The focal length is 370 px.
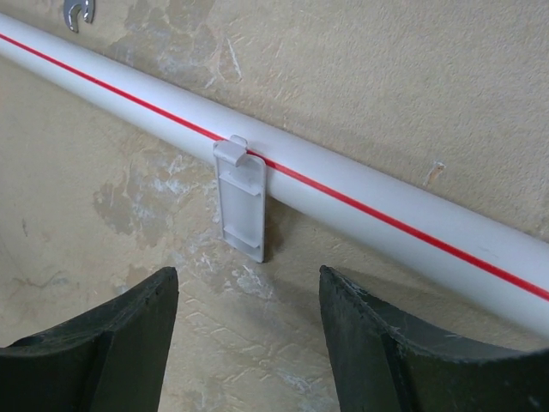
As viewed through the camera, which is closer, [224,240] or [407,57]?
[407,57]

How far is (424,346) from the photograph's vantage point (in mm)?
73

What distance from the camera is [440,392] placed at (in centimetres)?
5.4

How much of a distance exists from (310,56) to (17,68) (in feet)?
0.729

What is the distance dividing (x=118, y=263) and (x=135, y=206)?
0.119 feet

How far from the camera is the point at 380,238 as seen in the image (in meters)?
0.120

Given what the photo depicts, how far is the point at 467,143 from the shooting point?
132mm

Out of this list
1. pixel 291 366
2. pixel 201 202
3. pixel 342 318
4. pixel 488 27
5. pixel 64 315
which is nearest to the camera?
pixel 342 318

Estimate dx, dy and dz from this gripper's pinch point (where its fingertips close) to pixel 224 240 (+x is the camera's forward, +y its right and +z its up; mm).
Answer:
(29, -13, 12)

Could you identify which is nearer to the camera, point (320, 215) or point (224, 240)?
point (320, 215)

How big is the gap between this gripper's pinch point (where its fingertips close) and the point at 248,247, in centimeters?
2.1

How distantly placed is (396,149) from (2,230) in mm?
283

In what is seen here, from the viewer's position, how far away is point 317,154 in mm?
131

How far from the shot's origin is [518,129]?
0.411ft

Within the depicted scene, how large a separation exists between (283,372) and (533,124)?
0.438 ft

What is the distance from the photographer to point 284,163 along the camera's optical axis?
132 mm

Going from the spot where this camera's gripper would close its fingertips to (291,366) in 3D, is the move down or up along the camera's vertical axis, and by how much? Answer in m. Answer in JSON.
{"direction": "down", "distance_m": 0.042}

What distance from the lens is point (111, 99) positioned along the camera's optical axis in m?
0.173

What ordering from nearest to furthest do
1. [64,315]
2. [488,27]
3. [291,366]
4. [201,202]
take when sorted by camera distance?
1. [488,27]
2. [291,366]
3. [201,202]
4. [64,315]

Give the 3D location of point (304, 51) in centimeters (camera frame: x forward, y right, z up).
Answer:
(15.8, 1.2, 6.5)

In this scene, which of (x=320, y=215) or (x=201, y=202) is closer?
(x=320, y=215)

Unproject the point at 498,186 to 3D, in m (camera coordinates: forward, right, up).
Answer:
(0.128, 0.074, 0.006)

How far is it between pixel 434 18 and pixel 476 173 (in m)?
0.057

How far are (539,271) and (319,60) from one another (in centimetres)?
10.7

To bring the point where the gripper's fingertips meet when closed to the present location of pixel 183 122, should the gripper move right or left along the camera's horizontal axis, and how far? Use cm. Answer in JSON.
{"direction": "left", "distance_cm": 2.6}

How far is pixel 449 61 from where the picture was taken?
0.439 ft

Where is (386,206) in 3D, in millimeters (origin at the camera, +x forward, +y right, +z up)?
(117, 34, 0)
